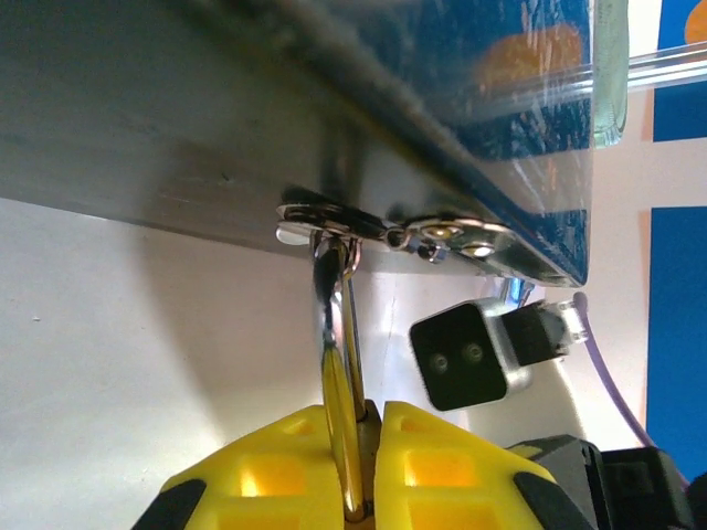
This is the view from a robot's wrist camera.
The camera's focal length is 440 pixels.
Camera-to-padlock seen at x=337, y=320 range? [millimetres] Digits only.
75

Of pixel x=249, y=361 and pixel x=444, y=334, which sits deeper in the scene?
pixel x=444, y=334

depth of pixel x=377, y=371
[millimetres] Digits only.
203

What distance separates pixel x=159, y=173 from the camera? [millimetres] Digits only.
64

